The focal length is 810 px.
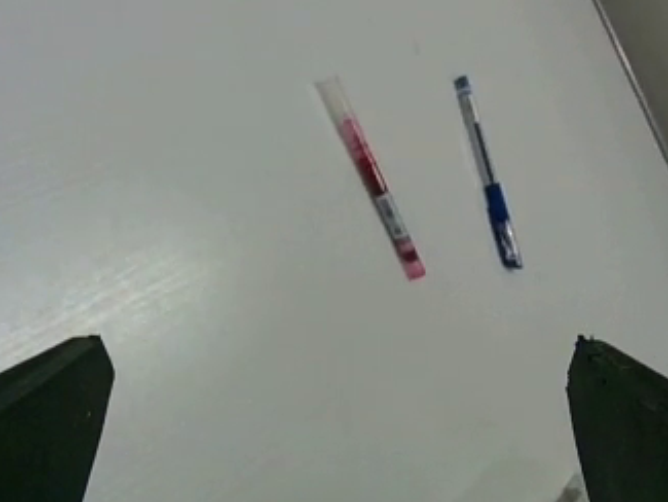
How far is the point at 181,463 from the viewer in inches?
15.64

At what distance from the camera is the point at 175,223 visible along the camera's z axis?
42.8cm

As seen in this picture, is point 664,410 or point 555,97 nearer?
point 664,410

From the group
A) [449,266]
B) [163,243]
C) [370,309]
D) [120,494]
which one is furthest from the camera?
[449,266]

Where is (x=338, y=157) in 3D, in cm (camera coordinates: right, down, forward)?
(0.3, -5.9, 50.9)

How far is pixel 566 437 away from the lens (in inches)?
22.83

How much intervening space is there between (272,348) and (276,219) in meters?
0.076

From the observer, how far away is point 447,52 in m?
0.604

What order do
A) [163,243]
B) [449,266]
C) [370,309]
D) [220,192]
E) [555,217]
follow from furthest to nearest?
[555,217] > [449,266] > [370,309] > [220,192] > [163,243]

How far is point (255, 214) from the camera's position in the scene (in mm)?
460

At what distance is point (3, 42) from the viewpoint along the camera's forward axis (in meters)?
0.395

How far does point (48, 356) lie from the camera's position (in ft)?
0.440

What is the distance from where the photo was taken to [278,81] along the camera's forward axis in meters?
0.494

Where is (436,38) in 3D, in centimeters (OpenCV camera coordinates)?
(7.7, -15.9, 59.9)

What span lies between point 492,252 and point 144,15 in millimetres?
286

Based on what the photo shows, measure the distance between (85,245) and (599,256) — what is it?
43.3 centimetres

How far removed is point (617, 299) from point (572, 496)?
0.601ft

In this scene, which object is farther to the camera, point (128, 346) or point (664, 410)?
point (128, 346)

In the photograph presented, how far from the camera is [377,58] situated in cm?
55.5

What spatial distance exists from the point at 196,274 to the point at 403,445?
166 mm

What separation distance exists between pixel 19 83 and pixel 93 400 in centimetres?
29.2

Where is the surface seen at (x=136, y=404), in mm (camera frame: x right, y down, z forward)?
(-95, 74, 391)
